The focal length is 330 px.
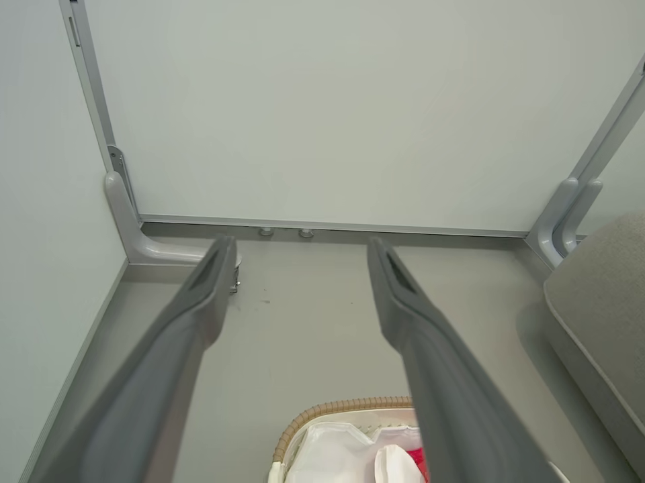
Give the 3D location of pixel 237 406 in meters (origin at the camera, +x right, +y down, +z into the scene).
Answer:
(-0.130, 0.256, 0.500)

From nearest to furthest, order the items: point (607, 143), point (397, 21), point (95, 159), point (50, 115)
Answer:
point (50, 115)
point (95, 159)
point (397, 21)
point (607, 143)

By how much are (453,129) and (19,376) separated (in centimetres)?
74.9

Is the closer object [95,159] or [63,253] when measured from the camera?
[63,253]

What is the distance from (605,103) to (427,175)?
35.4 cm

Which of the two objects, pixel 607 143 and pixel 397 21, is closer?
pixel 397 21

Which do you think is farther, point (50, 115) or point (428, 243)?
point (428, 243)

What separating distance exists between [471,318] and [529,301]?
170 mm

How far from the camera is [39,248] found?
33.4 centimetres

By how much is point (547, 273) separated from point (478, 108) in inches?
19.30

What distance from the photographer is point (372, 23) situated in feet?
1.631

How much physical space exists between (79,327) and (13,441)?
0.153 metres

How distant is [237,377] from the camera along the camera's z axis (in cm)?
53.4

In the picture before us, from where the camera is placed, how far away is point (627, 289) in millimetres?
482

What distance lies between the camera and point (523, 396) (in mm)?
595

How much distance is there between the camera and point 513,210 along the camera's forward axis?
2.614ft

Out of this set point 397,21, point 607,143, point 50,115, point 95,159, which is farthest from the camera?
point 607,143

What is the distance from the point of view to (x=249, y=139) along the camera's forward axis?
59.5 centimetres

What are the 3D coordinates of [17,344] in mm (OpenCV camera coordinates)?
(-318, 109, 308)

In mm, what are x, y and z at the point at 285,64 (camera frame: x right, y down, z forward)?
(-60, -291, 518)

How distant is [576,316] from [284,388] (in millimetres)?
486

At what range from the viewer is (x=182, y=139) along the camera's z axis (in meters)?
0.577

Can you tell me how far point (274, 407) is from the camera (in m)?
0.510
